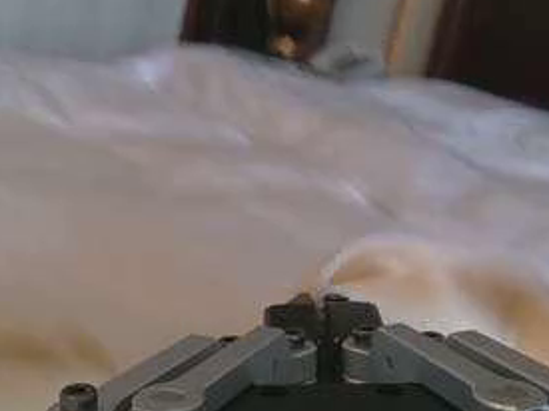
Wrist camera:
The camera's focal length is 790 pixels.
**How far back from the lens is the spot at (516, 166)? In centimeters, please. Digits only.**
103.6

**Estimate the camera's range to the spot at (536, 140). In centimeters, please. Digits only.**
155.9

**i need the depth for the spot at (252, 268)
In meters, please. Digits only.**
0.636

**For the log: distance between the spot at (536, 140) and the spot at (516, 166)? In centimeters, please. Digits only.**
56.6

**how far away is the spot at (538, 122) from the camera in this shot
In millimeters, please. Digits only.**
1687

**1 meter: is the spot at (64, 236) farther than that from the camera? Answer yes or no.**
No.

